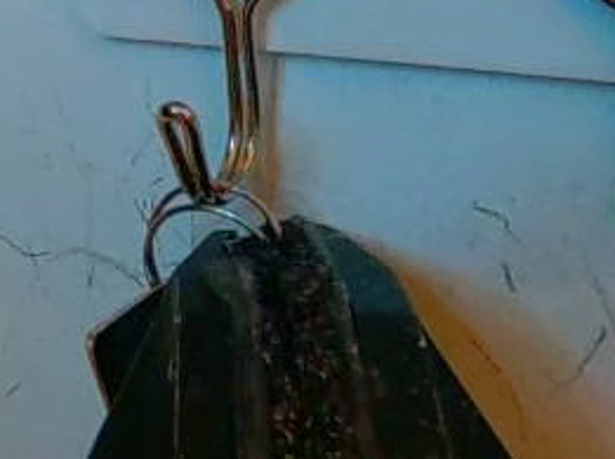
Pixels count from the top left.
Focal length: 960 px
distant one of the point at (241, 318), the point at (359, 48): the point at (359, 48)
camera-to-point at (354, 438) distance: 7.5 cm
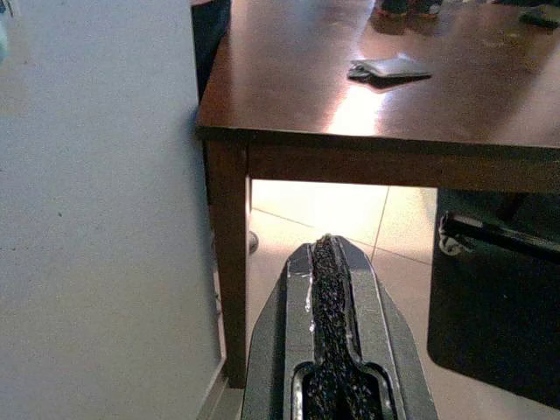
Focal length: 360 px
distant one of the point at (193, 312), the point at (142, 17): the point at (193, 312)
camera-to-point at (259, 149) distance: 42.2 cm
